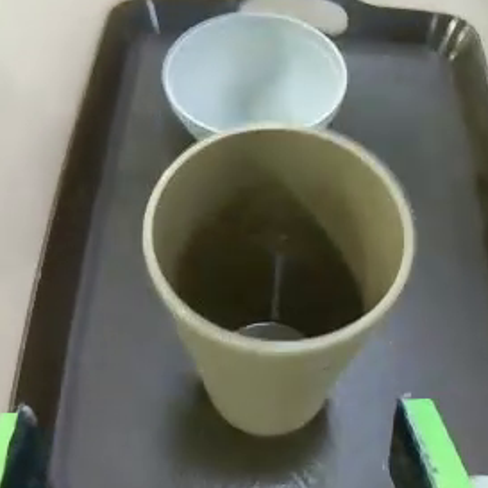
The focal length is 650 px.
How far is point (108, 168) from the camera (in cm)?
41.8
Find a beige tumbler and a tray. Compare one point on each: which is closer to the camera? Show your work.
Beige tumbler: pixel (277, 226), depth ≈ 27.7 cm
Tray: pixel (151, 472), depth ≈ 31.7 cm
Depths: 27.7 < 31.7
Closer to the camera: beige tumbler
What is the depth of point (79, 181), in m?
0.40
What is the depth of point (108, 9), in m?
0.51
